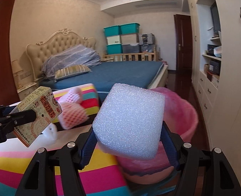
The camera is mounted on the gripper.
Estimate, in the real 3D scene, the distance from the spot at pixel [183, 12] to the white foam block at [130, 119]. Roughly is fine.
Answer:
About 429 cm apart.
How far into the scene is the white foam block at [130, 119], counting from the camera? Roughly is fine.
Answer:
The white foam block at [130, 119] sits about 9 cm away.
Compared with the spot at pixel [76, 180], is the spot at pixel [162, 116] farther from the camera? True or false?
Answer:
True
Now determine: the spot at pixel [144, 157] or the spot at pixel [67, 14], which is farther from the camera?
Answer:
The more distant is the spot at pixel [67, 14].
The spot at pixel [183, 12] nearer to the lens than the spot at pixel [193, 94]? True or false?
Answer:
False
